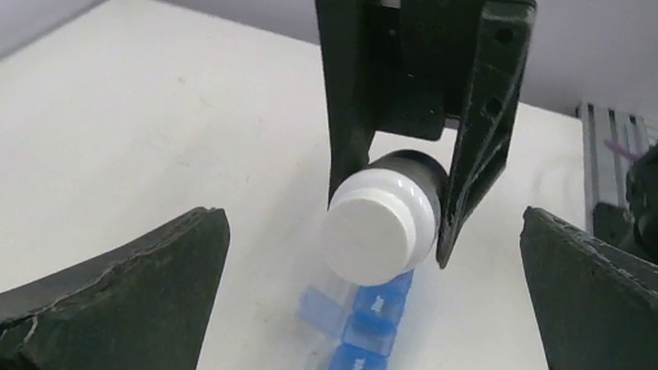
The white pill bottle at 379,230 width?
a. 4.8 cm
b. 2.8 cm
a. 4.8 cm

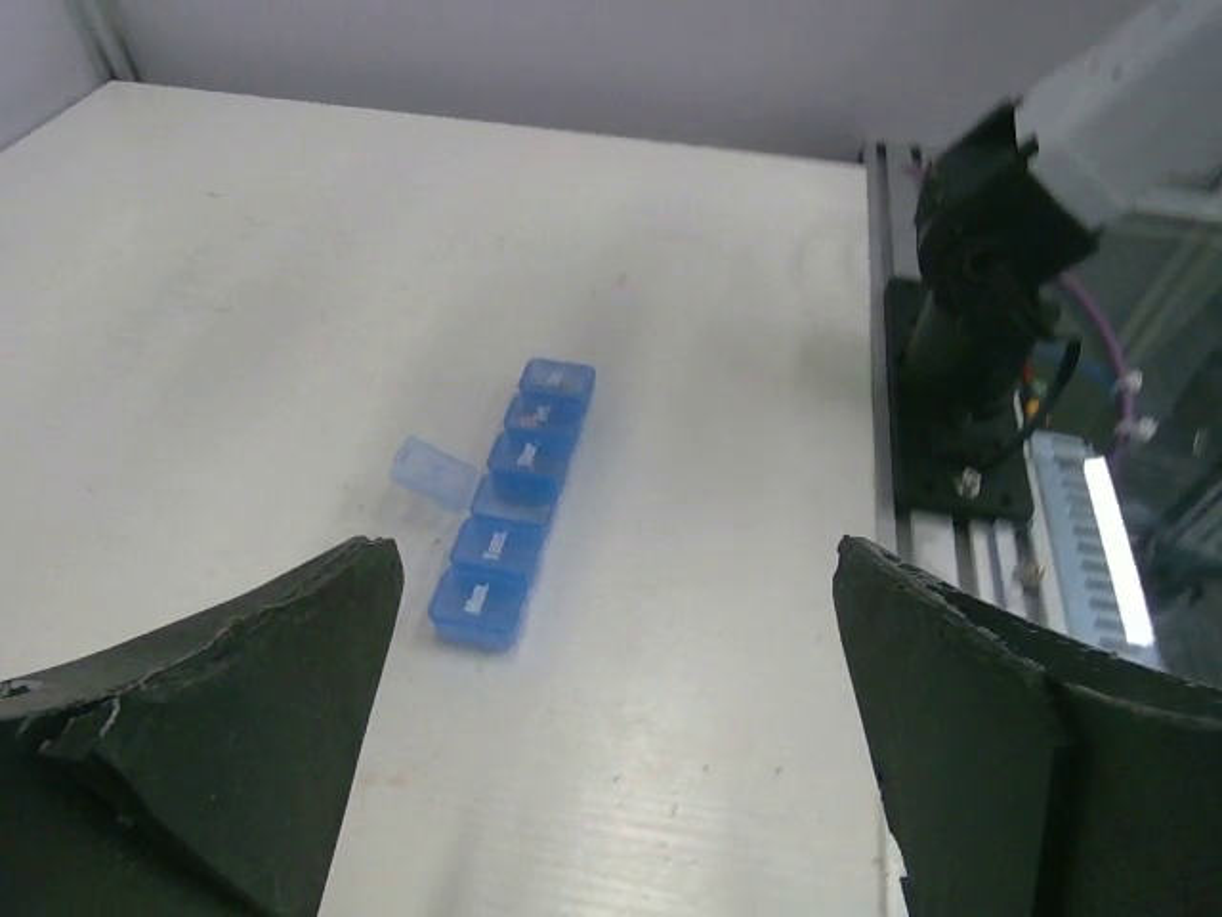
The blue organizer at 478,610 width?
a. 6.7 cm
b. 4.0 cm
b. 4.0 cm

